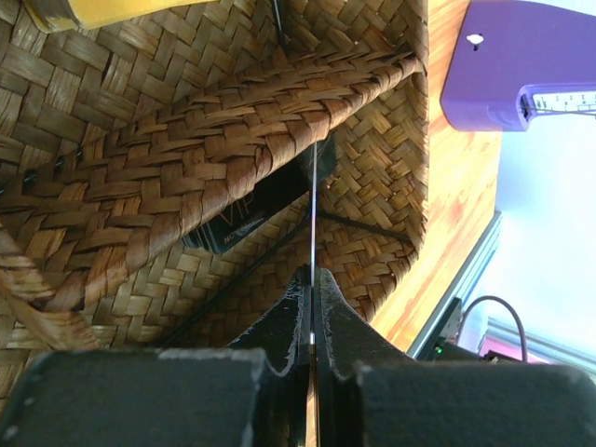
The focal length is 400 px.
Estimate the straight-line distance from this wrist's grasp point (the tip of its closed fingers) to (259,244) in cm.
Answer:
7.9

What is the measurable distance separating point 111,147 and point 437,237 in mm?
396

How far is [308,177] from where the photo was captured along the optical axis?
0.202 metres

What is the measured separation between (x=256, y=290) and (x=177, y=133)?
0.101 metres

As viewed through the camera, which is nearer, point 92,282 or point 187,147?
point 92,282

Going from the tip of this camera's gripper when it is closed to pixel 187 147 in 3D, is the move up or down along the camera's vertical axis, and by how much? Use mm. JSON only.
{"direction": "up", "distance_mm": 42}

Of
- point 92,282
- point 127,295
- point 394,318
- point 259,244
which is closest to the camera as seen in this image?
point 92,282

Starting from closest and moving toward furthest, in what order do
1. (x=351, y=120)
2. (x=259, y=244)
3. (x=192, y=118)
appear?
1. (x=192, y=118)
2. (x=351, y=120)
3. (x=259, y=244)

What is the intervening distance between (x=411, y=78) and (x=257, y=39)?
0.244 ft

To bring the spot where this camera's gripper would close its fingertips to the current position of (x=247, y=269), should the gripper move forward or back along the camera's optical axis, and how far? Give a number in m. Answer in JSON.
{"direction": "forward", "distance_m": 0.071}

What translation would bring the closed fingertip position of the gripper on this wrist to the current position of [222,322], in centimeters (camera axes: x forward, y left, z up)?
(4.8, 4.2, -2.9)

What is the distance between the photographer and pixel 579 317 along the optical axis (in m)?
0.714

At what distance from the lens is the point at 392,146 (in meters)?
0.188

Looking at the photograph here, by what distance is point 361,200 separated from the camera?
221mm

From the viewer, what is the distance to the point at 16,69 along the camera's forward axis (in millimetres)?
123

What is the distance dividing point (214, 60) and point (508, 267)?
2.452 feet

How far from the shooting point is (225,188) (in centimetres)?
10.0

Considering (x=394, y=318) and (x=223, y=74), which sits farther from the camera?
(x=394, y=318)

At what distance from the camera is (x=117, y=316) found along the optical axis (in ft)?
0.555

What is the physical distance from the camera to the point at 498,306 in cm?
81.3

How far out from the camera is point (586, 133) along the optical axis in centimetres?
54.4

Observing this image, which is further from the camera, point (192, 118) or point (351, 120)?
point (351, 120)

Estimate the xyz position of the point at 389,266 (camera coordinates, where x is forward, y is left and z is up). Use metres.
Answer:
(0.198, -0.046, -0.022)

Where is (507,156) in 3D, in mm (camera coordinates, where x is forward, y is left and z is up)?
(635, -340, 108)

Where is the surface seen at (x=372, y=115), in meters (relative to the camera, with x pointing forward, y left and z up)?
(0.188, -0.035, 0.050)

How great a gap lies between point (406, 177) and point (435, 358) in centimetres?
40.4

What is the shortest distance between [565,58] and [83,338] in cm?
39.2
